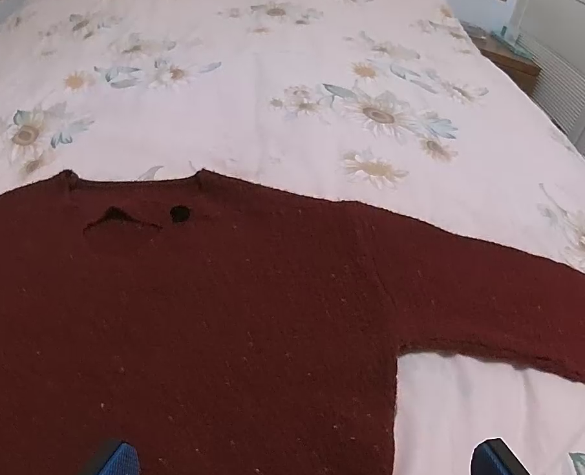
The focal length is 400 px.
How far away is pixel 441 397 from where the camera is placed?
29.3 cm

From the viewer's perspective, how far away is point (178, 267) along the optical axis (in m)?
0.353

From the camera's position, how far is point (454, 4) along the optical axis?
1.609m

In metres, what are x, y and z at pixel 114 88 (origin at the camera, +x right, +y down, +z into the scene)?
(-0.312, -0.281, 0.631)

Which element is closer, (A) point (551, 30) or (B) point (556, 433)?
(B) point (556, 433)

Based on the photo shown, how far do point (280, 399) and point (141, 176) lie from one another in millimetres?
311

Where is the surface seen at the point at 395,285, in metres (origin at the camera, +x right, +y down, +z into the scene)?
(0.093, 0.042, 0.354)

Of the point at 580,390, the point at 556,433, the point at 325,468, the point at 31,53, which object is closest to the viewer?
the point at 325,468

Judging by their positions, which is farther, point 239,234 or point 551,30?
point 551,30

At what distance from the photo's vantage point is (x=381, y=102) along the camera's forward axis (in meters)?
0.637

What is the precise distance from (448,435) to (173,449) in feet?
0.698

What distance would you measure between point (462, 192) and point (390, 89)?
11.82 inches

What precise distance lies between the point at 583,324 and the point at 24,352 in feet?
1.851

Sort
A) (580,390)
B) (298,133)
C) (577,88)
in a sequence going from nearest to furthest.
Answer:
(580,390) < (298,133) < (577,88)

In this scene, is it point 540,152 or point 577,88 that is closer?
point 540,152

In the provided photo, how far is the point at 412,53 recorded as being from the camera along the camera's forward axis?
0.873 m

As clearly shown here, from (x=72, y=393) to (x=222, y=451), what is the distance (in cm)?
13.0

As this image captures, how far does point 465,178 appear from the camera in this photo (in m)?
0.504

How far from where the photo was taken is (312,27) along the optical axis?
3.000 feet

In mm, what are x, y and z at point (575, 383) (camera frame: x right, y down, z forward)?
(287, 131, 308)

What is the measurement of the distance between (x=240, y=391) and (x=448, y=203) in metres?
0.333

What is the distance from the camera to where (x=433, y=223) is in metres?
0.433

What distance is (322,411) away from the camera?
0.886ft
